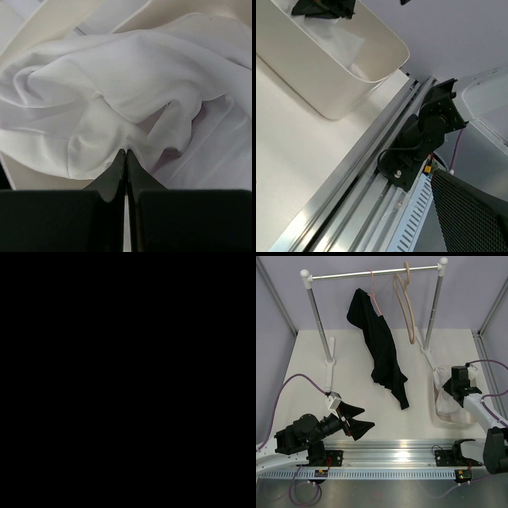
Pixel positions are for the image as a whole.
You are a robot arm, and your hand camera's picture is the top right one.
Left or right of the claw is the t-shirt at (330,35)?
left
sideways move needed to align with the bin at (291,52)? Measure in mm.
left by 87
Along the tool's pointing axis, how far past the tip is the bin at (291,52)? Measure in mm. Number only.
331
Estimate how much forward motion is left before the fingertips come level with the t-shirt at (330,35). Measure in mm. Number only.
397
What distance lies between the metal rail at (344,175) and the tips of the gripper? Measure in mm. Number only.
339
